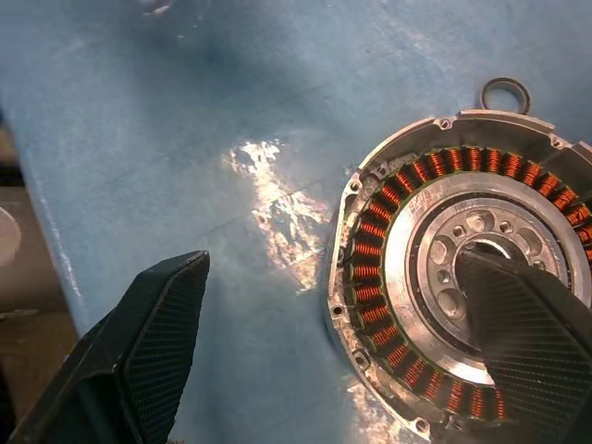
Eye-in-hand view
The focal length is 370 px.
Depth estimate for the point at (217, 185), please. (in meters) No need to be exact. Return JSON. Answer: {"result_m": 0.14}
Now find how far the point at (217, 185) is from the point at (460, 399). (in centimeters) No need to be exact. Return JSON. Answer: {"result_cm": 10}
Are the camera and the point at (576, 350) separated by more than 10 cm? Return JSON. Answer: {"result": false}
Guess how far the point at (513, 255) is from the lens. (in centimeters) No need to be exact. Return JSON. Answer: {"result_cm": 11}
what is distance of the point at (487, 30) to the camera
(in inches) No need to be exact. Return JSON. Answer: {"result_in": 6}
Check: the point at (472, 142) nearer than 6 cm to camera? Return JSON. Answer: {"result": false}
